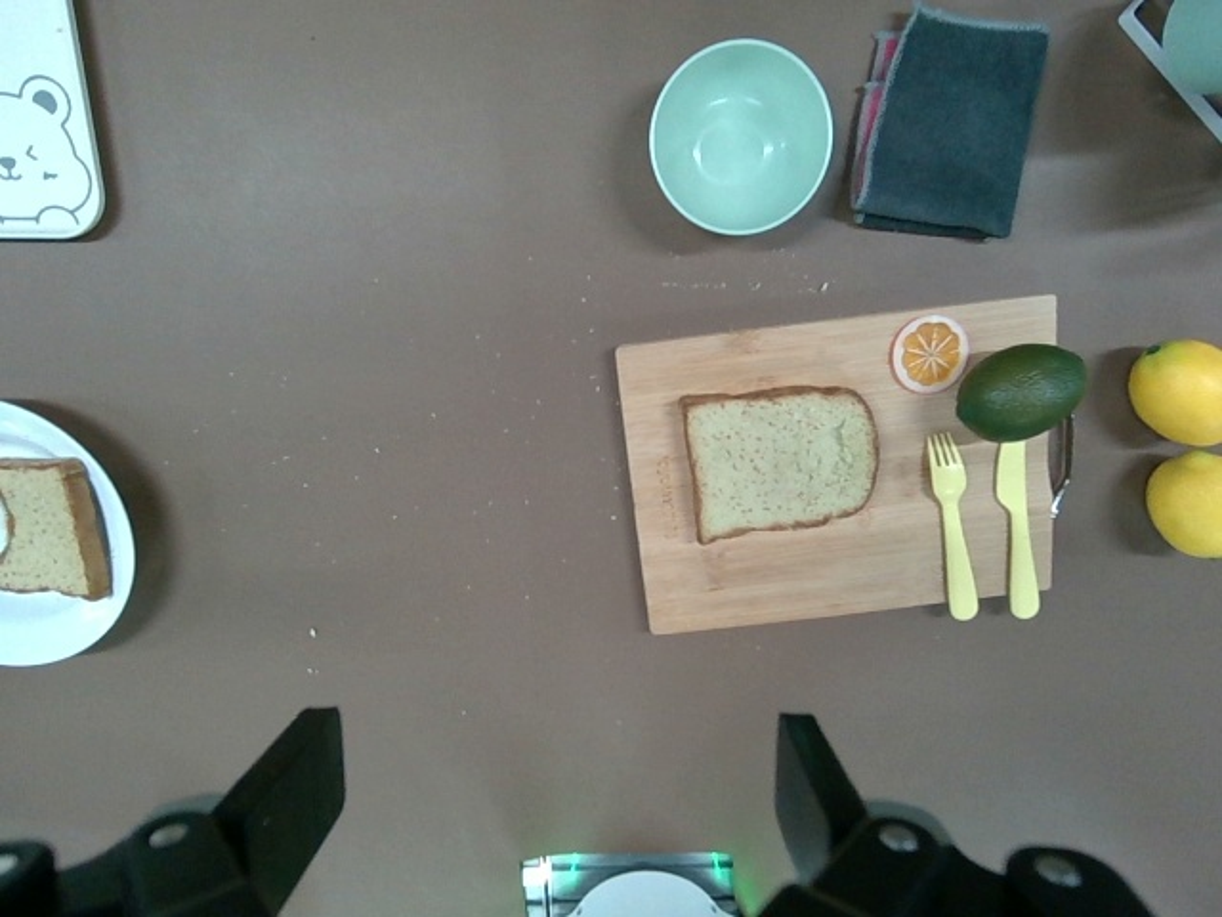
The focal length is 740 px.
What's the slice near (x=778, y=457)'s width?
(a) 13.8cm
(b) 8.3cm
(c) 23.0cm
(a) 13.8cm
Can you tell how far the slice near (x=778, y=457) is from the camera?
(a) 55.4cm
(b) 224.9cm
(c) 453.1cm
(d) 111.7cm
(a) 55.4cm
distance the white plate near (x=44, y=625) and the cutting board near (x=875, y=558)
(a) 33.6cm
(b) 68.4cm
(b) 68.4cm
